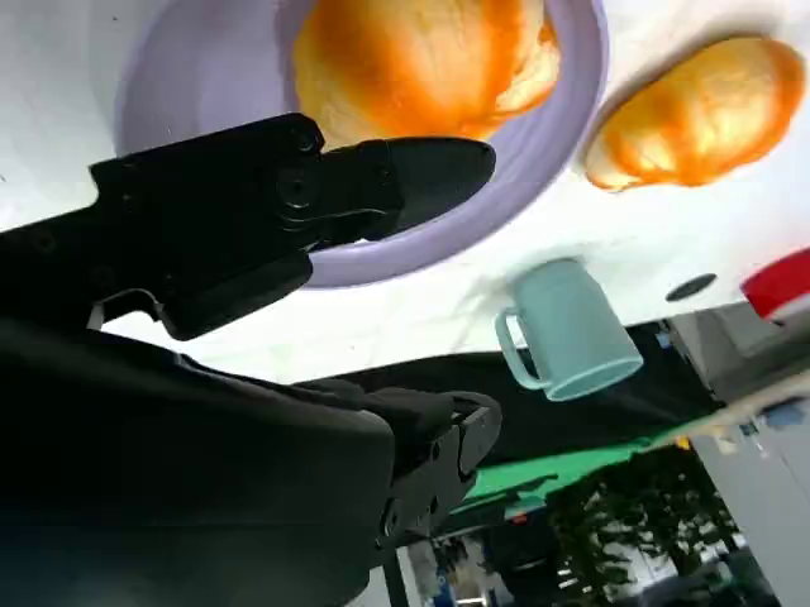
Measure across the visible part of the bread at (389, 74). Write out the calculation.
Actual size ≈ 9.9 cm
Endpoints: (294, 74), (558, 74)
Apparent size = 558 - 294 = 264 px
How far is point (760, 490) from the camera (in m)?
2.00
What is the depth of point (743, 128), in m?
0.24
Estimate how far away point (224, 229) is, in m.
0.08
